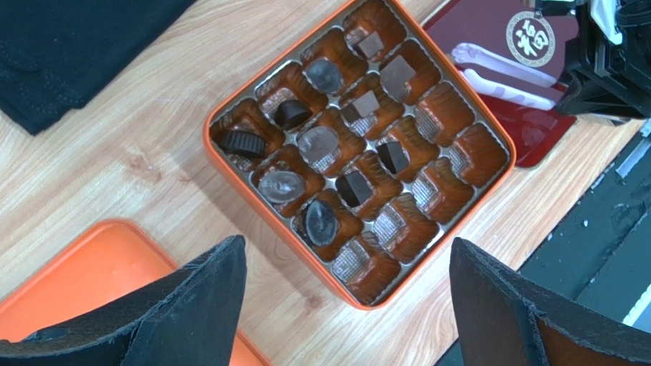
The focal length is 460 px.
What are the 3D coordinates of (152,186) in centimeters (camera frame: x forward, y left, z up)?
(35.9, 13.1, -0.3)

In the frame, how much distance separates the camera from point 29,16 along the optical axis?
1.123 feet

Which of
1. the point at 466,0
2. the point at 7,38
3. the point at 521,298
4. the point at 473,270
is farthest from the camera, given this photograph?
the point at 466,0

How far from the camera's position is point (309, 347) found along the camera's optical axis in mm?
373

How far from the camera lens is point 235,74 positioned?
380mm

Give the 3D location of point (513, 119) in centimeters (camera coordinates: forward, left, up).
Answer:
(43.0, -17.9, 6.0)

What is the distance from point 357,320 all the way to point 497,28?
0.986ft

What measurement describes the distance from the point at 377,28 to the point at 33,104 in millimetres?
260

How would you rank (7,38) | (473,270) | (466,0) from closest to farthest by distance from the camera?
(473,270) → (7,38) → (466,0)

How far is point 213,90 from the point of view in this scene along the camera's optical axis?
14.76 inches

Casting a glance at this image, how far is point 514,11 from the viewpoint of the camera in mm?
442

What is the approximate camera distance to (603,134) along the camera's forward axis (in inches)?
17.92

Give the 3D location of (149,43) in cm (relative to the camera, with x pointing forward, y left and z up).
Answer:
(36.3, 13.5, 10.7)

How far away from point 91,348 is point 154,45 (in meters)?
0.346

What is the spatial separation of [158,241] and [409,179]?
198mm

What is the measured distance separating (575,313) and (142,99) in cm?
34.8

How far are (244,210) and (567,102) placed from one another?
0.279 m

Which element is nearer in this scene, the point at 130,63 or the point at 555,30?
the point at 130,63

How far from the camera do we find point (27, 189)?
0.340 meters

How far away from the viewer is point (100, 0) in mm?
354

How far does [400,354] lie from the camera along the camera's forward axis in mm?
389

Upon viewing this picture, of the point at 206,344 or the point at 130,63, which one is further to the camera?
the point at 130,63

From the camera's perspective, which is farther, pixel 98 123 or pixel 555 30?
pixel 555 30
